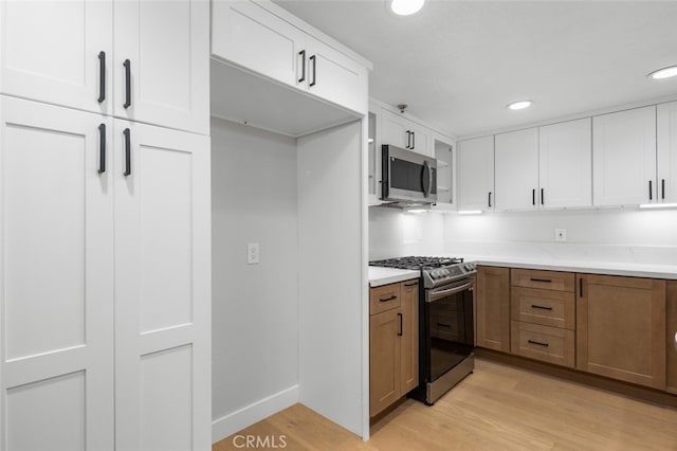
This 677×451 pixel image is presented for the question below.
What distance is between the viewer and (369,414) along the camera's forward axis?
2.07 m

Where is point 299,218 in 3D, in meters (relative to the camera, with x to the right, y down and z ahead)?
(-0.27, -0.05, 2.47)

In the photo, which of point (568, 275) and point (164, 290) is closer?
point (164, 290)

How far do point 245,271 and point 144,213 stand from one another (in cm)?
106

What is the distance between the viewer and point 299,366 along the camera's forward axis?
2.47 metres

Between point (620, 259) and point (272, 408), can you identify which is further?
point (620, 259)

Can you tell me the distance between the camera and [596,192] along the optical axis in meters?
2.98

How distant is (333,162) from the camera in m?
2.24

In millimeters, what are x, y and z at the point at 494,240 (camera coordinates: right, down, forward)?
(1656, 163, 3754)

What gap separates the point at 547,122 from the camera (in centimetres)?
320

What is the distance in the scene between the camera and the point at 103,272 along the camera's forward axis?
1.11 metres

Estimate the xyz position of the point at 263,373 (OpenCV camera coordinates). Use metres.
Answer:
(-0.48, 0.95, 2.29)

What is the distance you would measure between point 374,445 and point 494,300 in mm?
1754

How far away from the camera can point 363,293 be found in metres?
2.06

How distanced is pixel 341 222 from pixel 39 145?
149 centimetres

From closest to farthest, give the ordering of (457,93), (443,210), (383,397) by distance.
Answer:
(383,397)
(457,93)
(443,210)

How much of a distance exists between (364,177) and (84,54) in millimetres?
1401

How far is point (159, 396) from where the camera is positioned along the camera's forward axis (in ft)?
4.06

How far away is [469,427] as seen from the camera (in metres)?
2.17

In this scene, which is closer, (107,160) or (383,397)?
(107,160)

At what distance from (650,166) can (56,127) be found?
12.0ft

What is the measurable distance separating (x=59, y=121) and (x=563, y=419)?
2980 mm

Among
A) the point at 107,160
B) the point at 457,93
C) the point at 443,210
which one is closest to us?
the point at 107,160
